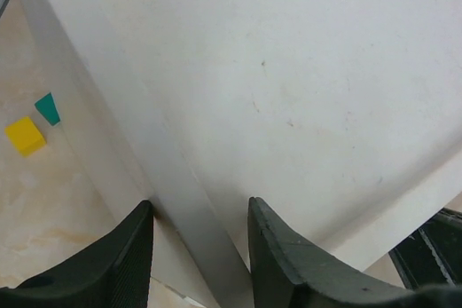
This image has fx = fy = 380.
In this image, is the yellow cube narrower than 0.41 inches?
Answer: no
